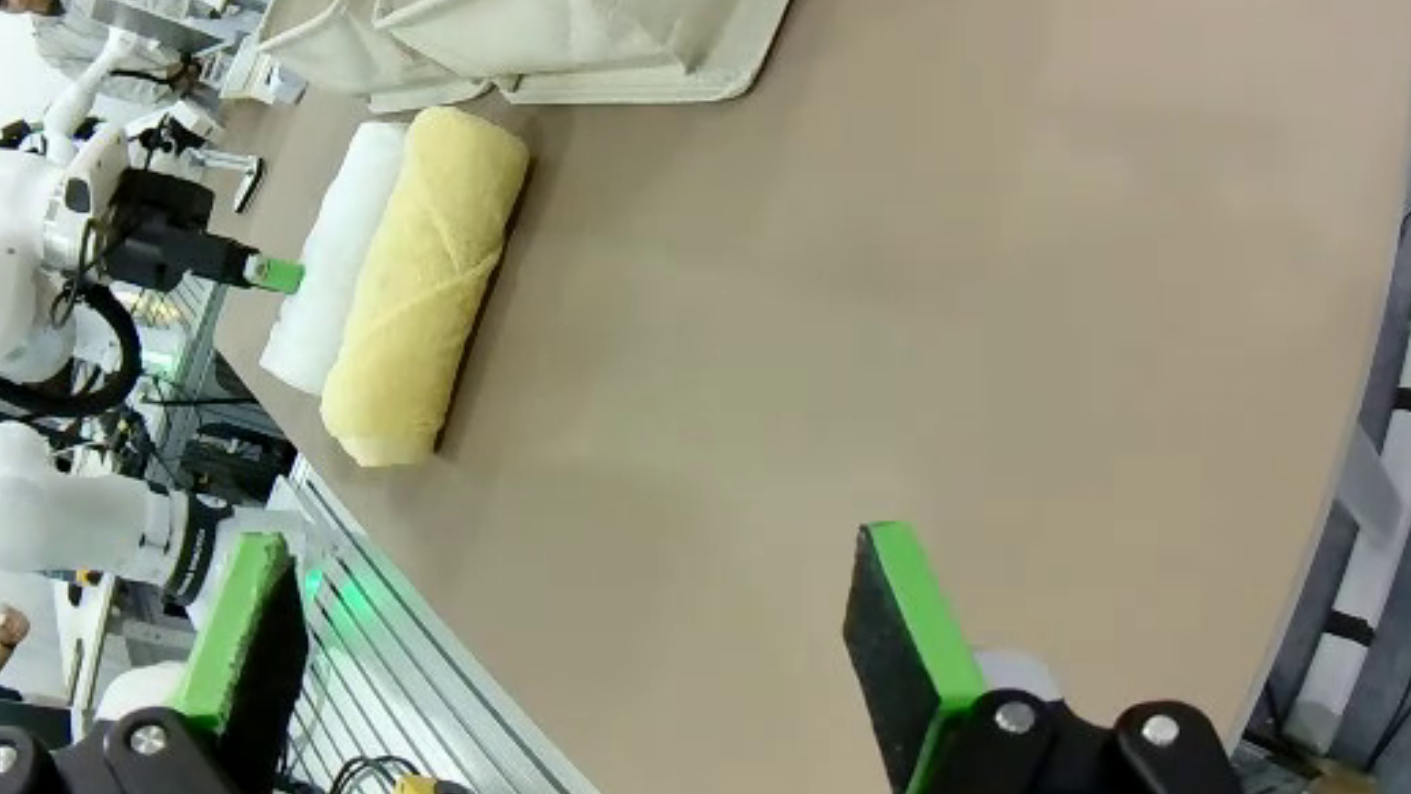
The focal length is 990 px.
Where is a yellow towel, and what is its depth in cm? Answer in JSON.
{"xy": [440, 233], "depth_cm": 59.1}
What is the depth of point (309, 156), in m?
1.101
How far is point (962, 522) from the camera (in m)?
0.309
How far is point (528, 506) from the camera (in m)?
0.512
